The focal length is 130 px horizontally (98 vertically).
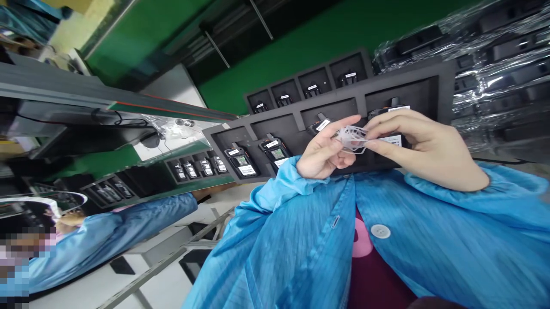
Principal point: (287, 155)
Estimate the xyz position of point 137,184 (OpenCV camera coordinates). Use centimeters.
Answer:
(-88.6, 22.6, 79.3)

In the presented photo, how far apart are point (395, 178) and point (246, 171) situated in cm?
33.8

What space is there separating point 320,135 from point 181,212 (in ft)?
4.482

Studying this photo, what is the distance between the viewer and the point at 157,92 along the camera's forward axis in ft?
2.462

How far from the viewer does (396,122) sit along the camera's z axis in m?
0.140

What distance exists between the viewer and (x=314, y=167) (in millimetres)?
200

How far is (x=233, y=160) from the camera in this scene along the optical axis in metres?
0.368

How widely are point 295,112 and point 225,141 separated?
0.217 meters

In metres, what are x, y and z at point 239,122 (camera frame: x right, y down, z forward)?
(-0.110, -0.099, 0.307)

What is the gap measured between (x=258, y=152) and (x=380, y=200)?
285 mm

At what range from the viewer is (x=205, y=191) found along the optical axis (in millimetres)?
1379

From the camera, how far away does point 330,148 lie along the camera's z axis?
0.164m

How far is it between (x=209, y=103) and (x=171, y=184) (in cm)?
73.0

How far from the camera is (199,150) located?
2.490 ft

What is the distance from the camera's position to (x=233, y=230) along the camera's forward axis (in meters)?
0.215

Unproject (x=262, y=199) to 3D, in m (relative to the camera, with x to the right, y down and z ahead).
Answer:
(-0.052, 0.120, 0.282)

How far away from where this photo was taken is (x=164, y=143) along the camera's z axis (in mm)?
832

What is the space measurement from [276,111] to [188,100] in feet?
2.308
